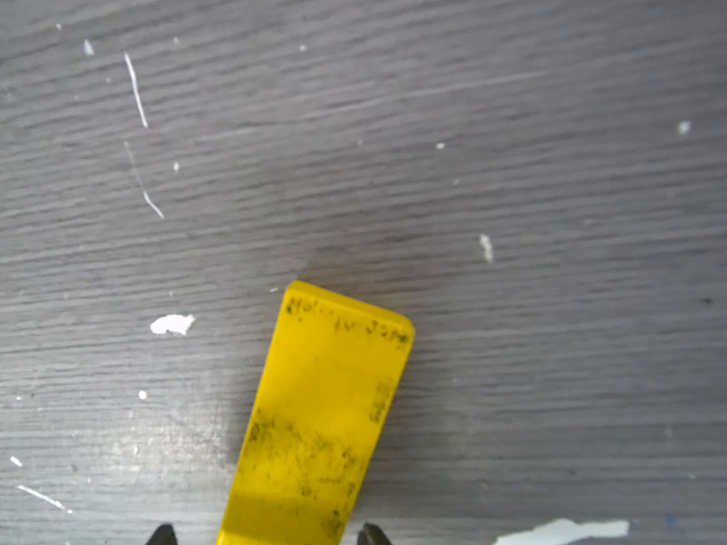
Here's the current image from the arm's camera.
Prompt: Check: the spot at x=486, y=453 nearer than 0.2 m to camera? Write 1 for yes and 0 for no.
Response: 1

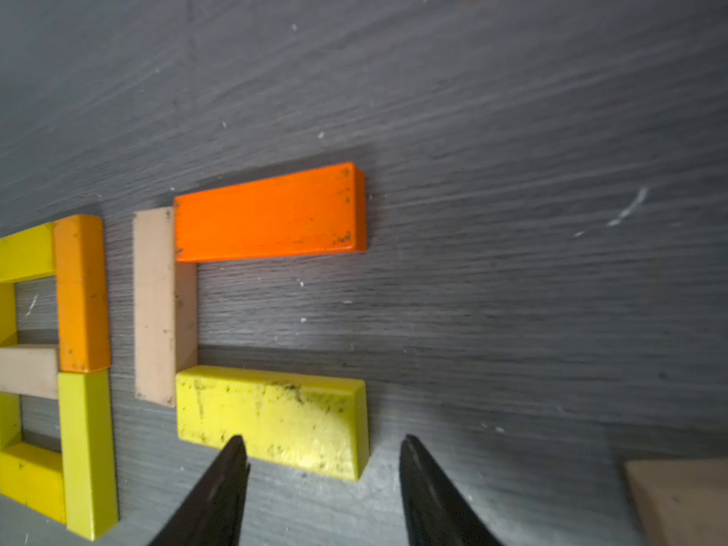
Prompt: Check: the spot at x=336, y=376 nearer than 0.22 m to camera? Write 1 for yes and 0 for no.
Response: 1

